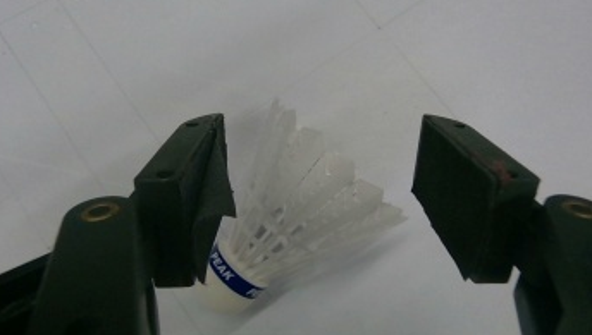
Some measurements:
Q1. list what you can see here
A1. shuttlecock, two dark gripper jaws, pale surface

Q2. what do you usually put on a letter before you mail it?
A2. a postage stamp

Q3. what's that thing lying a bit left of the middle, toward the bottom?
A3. a white shuttlecock

Q4. Work out how far the white shuttlecock at (302, 219) is from the camera's viewpoint. Answer in cm.
A4. Approx. 12.1 cm

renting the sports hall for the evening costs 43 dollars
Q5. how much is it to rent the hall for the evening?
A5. Renting the hall for the evening costs 43 dollars.

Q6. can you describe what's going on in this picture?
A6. A white shuttlecock with a blue band lies on a pale surface marked with faint lines. Two dark gripper jaws reach in from the left and right, and the left one overlaps part of the shuttlecock.

